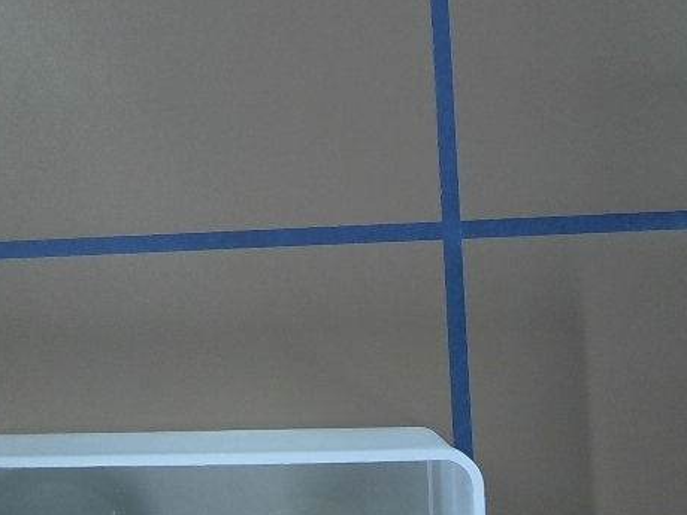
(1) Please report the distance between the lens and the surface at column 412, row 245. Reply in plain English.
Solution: The surface at column 412, row 245 has a depth from the camera of 38.1 centimeters.
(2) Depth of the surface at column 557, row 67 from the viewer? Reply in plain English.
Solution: From where the picture was taken, the surface at column 557, row 67 is about 38.1 centimeters away.
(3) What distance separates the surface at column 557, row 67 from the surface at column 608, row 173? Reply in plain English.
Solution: The estimated distance from the surface at column 608, row 173 to the surface at column 557, row 67 is 6.5 centimeters.
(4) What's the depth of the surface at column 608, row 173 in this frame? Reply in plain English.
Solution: Seen from the camera, the surface at column 608, row 173 lies at a depth of 37.5 centimeters.
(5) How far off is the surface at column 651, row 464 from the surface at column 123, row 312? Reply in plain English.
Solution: Measured in 3D, the distance from the surface at column 123, row 312 to the surface at column 651, row 464 is 29.5 centimeters.
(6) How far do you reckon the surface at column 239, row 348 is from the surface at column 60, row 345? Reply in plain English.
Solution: The 3D distance between the surface at column 239, row 348 and the surface at column 60, row 345 comes to 10.2 centimeters.
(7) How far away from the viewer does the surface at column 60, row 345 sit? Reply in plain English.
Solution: The surface at column 60, row 345 is at a depth of 39.2 centimeters.
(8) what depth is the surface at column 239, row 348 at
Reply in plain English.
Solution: The depth of the surface at column 239, row 348 is 38.4 centimeters.
